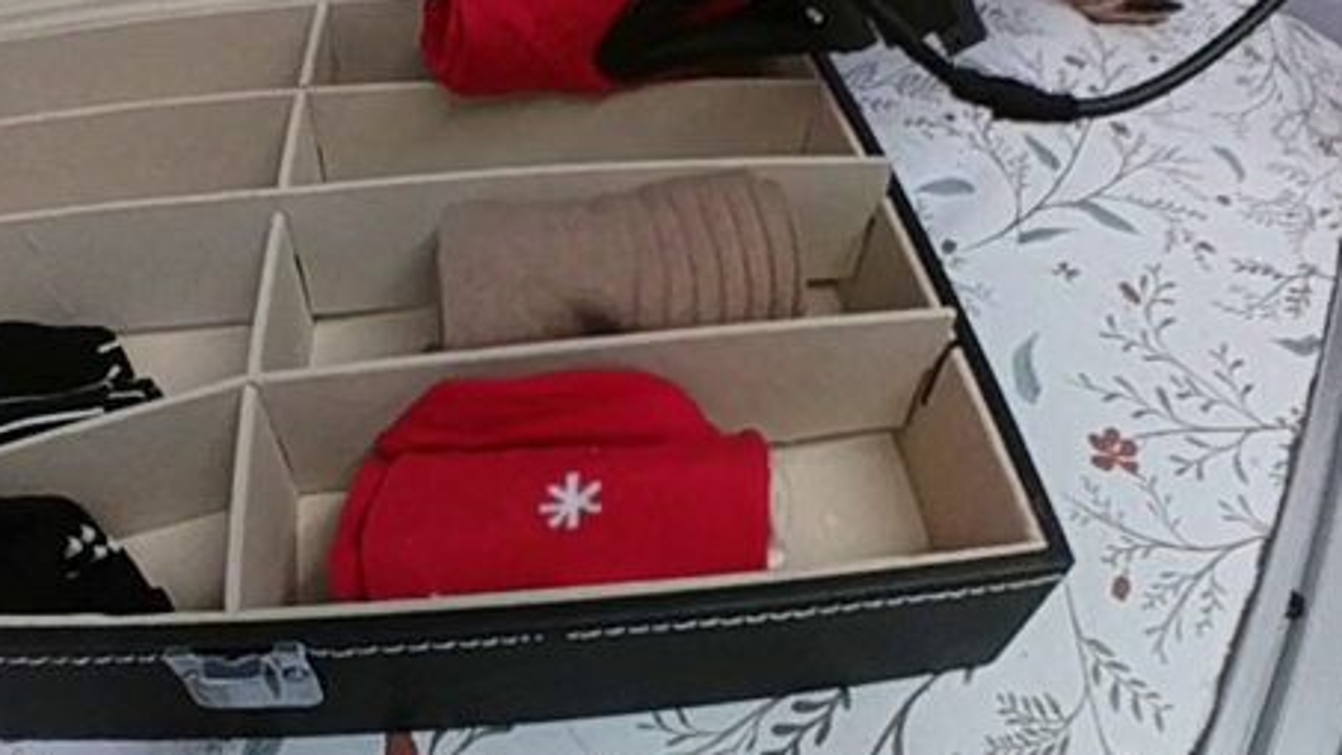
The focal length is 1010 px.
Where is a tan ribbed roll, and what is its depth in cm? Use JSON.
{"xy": [620, 259], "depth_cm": 22.7}
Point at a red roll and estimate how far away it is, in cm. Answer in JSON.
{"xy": [561, 510], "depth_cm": 19.6}
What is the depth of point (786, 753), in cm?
21.6
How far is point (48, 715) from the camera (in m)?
0.186
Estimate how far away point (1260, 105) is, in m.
0.447
